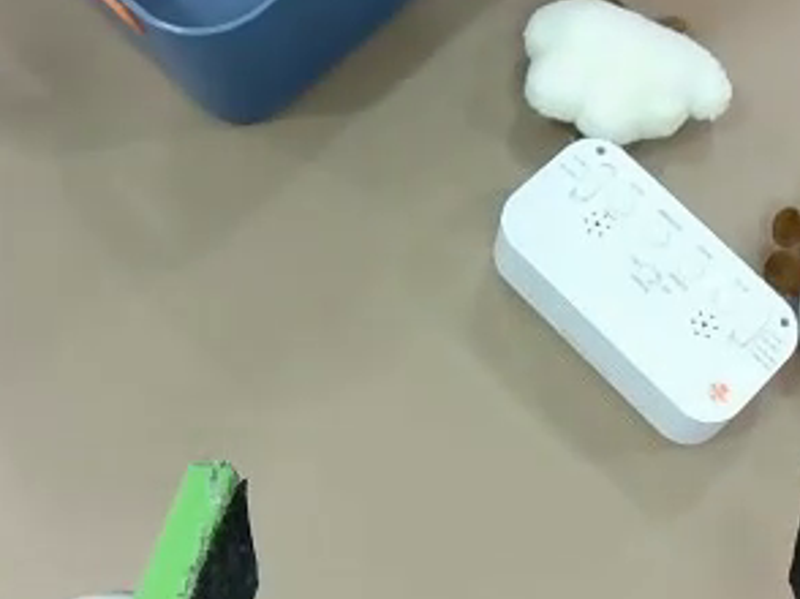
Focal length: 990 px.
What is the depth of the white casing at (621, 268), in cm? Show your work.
True size ≈ 13.3 cm
Endpoints: (530, 180), (753, 396)
Apparent size = √((753 - 530)² + (396 - 180)²) = 310 px
Depth = focal length · true size / apparent size = 990 · 13.3 / 310 = 42.5 cm
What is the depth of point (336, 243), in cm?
46.6
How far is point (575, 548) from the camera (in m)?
0.415
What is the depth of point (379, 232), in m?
0.469
